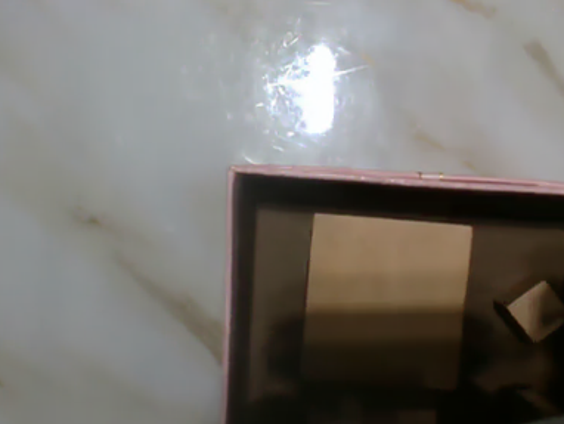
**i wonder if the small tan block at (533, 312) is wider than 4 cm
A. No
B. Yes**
A

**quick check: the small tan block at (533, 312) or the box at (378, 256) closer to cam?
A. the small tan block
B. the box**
B

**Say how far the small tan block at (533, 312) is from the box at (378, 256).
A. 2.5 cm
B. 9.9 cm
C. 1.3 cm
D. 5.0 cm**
B

